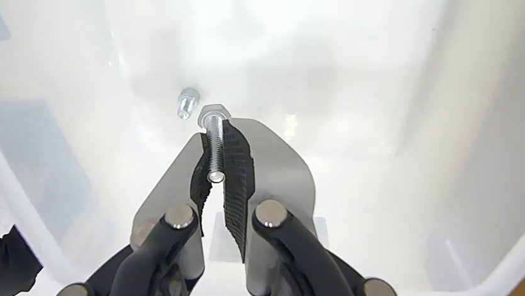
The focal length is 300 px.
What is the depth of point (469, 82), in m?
0.15
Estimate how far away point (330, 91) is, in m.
0.18
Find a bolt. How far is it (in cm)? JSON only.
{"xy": [188, 99], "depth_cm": 18.0}
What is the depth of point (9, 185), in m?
0.10
